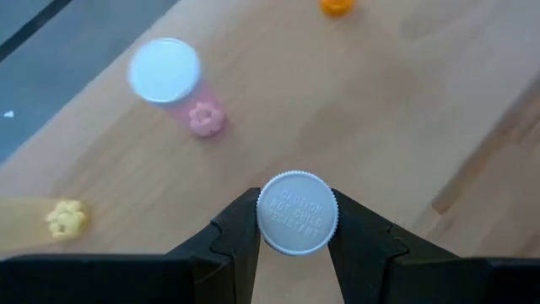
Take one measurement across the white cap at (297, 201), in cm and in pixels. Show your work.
True size: about 2.8 cm
Endpoints: (297, 171), (297, 255)
Size in pixels = 255 - 171 = 84 px
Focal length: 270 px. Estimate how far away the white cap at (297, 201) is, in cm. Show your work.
Distance from the camera = focal length * true size / size in pixels = 270 * 2.8 / 84 = 9.0 cm
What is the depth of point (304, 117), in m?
0.157
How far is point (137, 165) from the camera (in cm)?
15.6
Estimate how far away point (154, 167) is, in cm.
15.6
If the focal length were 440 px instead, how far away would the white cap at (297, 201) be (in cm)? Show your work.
Distance from the camera = focal length * true size / size in pixels = 440 * 2.8 / 84 = 14.7 cm
